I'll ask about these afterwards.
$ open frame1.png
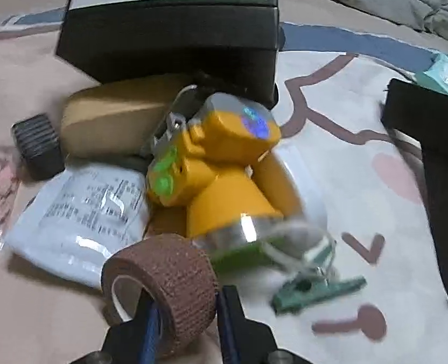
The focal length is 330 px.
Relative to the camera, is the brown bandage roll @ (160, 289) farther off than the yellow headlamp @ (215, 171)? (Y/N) N
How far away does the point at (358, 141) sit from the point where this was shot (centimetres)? 24.0 cm
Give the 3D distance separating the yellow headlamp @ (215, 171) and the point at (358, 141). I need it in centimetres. 14.3 cm
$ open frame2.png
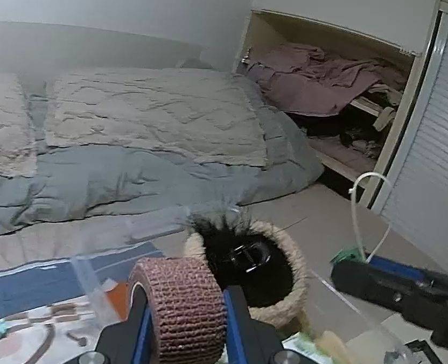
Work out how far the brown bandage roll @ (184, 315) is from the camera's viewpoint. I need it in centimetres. 10.0 cm
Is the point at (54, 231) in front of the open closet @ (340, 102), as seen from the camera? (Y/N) Y
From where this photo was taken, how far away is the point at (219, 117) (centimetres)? 100.1 cm
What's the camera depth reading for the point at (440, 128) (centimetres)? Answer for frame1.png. 20.4 cm
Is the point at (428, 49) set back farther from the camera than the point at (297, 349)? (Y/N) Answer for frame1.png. Y
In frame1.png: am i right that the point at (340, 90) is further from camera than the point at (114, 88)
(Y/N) Y
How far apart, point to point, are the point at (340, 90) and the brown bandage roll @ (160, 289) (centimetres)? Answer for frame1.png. 23.9 cm
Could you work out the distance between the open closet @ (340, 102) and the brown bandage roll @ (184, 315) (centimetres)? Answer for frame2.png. 120.7 cm
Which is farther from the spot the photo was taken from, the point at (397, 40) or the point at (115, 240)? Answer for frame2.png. the point at (397, 40)
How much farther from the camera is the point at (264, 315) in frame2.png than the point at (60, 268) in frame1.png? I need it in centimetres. 19.9 cm
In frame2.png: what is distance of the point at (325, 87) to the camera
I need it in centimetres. 122.4 cm
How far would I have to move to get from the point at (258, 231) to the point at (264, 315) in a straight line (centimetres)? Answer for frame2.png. 12.3 cm
